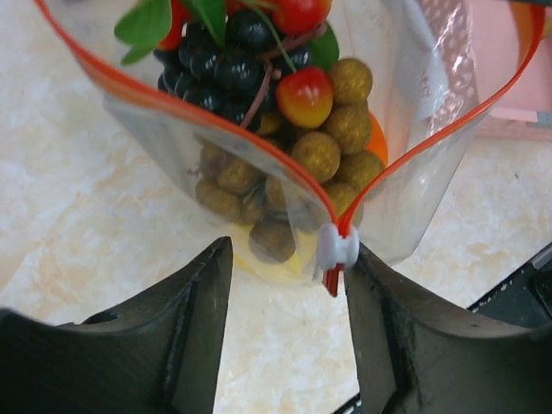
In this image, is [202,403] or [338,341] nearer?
[202,403]

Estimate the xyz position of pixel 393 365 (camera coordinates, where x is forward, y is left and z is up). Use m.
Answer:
(0.076, -0.024, -0.033)

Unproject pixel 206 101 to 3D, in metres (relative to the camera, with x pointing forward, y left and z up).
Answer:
(0.157, 0.029, 0.045)

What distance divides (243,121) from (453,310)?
106 millimetres

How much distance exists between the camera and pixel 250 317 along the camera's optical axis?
1.061 ft

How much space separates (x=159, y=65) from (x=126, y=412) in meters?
0.33

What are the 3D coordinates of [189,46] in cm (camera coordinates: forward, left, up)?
(16.2, 3.8, 7.1)

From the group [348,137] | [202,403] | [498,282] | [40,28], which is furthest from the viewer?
[498,282]

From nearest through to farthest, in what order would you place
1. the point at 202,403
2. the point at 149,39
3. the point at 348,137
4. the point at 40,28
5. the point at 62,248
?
the point at 202,403 → the point at 149,39 → the point at 348,137 → the point at 62,248 → the point at 40,28

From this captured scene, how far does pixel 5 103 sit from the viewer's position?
1.004 ft

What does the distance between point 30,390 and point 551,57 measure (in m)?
0.60

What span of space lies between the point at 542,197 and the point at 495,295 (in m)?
0.14

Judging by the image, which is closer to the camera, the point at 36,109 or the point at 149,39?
the point at 149,39

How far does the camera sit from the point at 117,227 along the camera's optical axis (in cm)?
31.0

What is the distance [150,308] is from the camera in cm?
8.2

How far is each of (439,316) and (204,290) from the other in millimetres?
58

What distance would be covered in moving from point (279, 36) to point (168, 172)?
0.19 metres

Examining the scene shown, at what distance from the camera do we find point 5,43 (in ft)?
1.03

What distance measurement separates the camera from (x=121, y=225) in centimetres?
31.1

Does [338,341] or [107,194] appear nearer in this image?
[107,194]

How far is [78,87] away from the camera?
12.67 inches

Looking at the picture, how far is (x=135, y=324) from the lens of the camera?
2.68 inches

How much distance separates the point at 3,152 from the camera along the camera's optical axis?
0.30m
